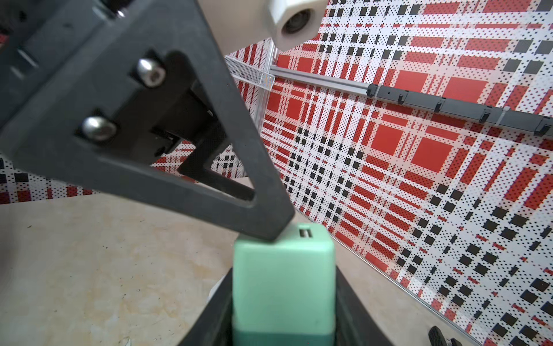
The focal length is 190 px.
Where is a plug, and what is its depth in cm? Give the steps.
Position in the image: (282, 270)
Edges: (232, 284), (335, 284)
Size in the image = 335 − 232 = 103 px
Actual size ≈ 3.8 cm
Depth = focal length × actual size / size in the image = 190 × 3.8 / 103 = 7.0 cm
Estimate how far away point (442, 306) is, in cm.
52.1
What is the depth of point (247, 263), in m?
0.071
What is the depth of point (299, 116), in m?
0.772
